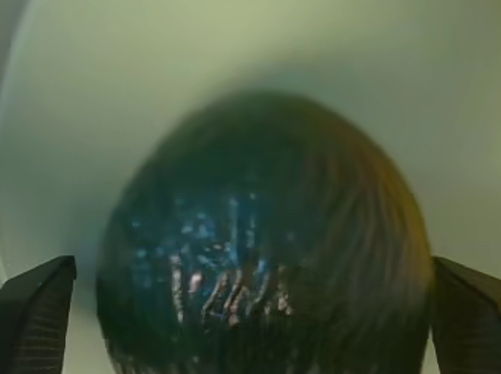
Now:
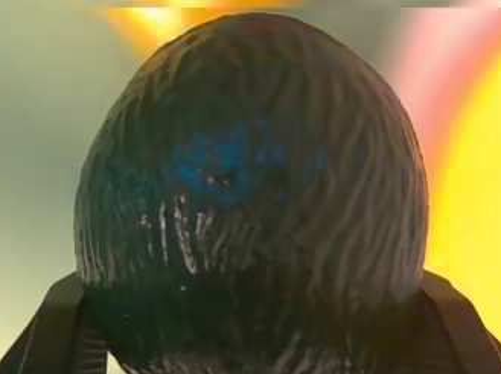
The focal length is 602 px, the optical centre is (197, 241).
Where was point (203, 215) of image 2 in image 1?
moved
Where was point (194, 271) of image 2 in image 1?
moved
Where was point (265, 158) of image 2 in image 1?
moved
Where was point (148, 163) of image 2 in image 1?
moved
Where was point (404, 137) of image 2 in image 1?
on the gripper
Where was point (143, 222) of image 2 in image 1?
moved
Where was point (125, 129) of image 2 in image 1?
on the gripper
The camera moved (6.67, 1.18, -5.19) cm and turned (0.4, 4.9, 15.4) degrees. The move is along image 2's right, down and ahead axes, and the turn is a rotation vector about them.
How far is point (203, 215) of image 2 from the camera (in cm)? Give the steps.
Match in image 1: it moved, so can't triangulate
Depth by eye ≈ 8.2 cm
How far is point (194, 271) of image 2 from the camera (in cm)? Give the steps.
Match in image 1: it moved, so can't triangulate
Depth by eye ≈ 8.4 cm
